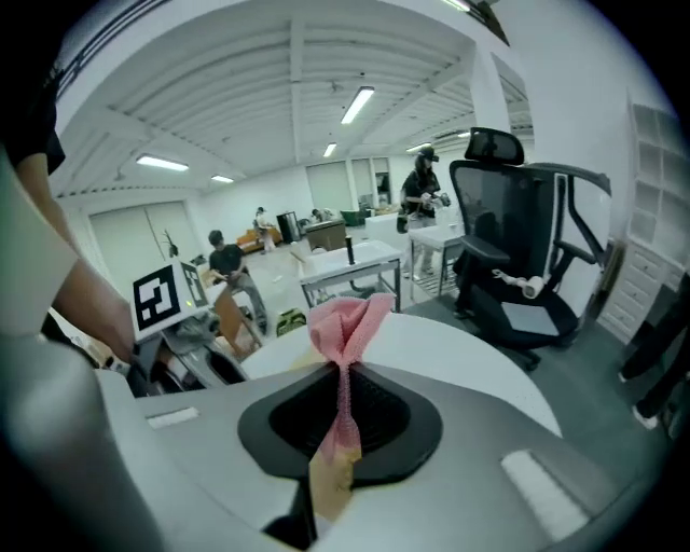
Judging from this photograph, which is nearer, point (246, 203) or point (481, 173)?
point (481, 173)

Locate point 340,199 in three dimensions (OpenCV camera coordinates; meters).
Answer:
(-0.160, -2.763, 5.247)

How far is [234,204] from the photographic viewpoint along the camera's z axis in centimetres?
435.9

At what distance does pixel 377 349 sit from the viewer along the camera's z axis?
0.252 m

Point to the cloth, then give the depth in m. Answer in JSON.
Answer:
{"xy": [347, 317], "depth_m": 0.111}

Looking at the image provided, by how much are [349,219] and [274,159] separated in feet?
9.614

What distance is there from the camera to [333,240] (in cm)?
308.4

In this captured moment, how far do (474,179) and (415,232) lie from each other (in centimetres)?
78.6

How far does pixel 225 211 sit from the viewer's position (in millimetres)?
4337

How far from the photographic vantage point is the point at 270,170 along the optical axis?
435.2 cm

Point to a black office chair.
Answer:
(518,248)

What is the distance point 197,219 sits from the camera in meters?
3.981

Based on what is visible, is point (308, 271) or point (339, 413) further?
point (308, 271)

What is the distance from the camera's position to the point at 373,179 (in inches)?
195.44

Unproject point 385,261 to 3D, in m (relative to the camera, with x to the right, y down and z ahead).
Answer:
(0.270, -0.126, 1.060)

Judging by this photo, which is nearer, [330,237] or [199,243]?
[330,237]

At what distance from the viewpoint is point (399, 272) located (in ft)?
3.679

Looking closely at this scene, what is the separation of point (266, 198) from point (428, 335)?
5.807m

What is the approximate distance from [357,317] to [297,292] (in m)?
2.352
